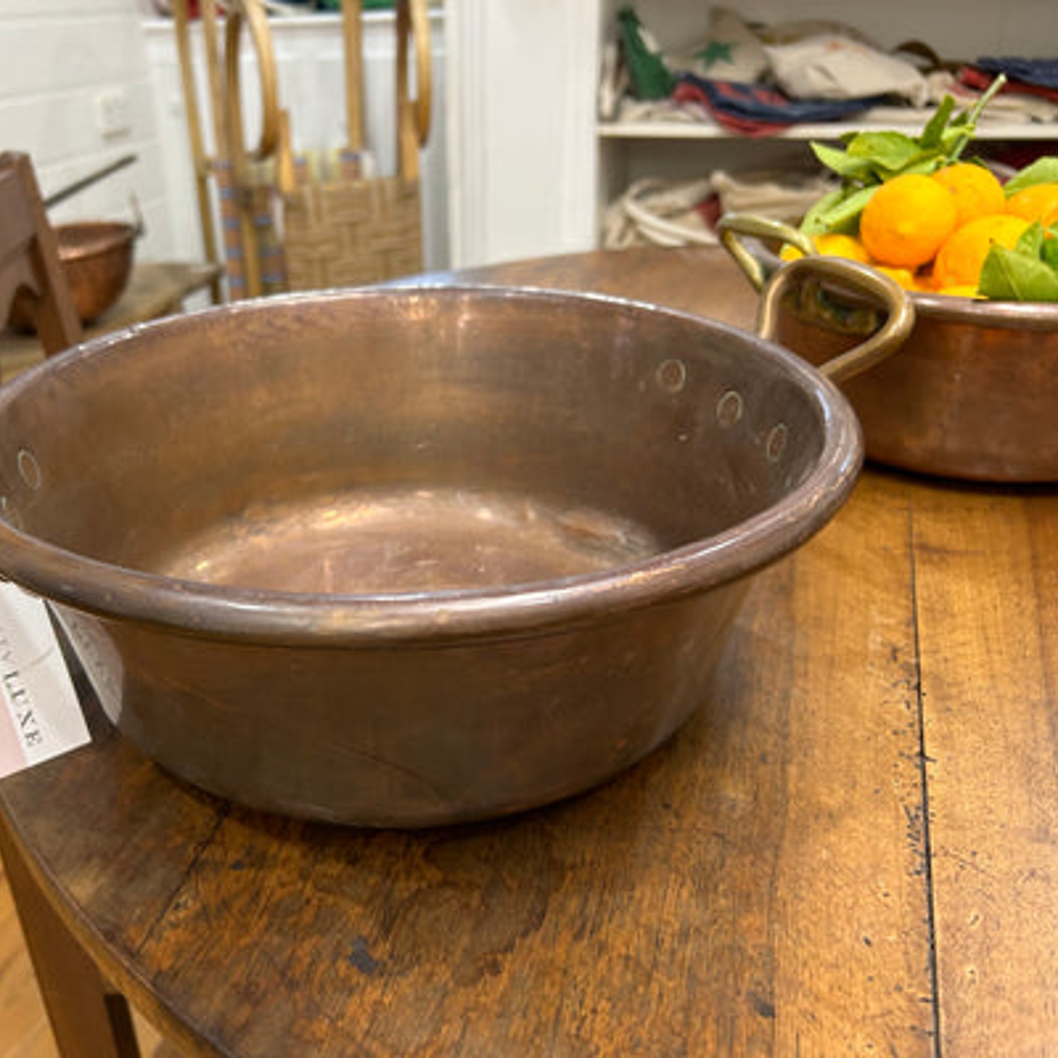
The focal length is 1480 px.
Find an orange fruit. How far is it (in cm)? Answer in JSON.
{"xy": [908, 220], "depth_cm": 83.0}
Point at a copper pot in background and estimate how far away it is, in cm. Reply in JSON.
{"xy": [96, 263], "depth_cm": 186.8}
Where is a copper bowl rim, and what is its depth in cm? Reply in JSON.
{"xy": [398, 612], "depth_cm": 50.0}
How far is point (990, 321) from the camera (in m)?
0.78
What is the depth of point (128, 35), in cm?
245.8
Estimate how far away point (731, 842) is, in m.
0.61
